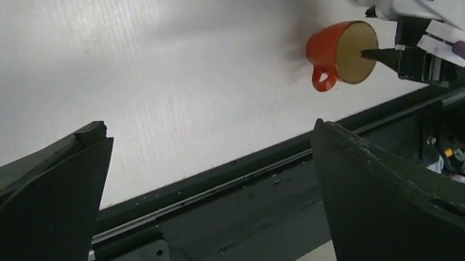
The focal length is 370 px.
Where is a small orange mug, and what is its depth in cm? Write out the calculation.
Position in the image: (334, 47)
Edge pixels: (311, 62), (378, 46)
Size in pixels = √((378 - 311)² + (62 - 46)²) = 69 px
Real size ≈ 6.8 cm
Depth = focal length × real size / size in pixels = 370 × 6.8 / 69 = 36.5 cm
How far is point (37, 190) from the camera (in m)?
0.089
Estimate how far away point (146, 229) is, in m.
0.357
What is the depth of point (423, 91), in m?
0.545
